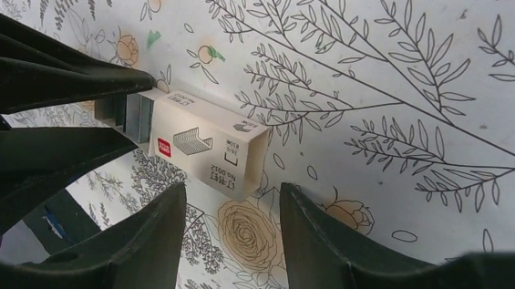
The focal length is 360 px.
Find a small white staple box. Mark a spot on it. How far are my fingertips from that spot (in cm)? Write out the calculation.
Where the fingertips would meet: at (232, 191), depth ≈ 14.9 cm
Small white staple box: at (220, 146), depth ≈ 14.8 cm
Ahead = object depth − fingertip depth = 14.8 − 14.9 = -0.1 cm
Right of the fingertips ≈ -0.5 cm
Down from the fingertips ≈ -1.9 cm
Distance = √(ahead² + right² + down²) = √((-0.1)² + (-0.5)² + (-1.9)²) = 2.0 cm
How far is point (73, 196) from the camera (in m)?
0.30
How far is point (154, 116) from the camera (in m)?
0.17
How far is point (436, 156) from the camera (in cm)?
11.1
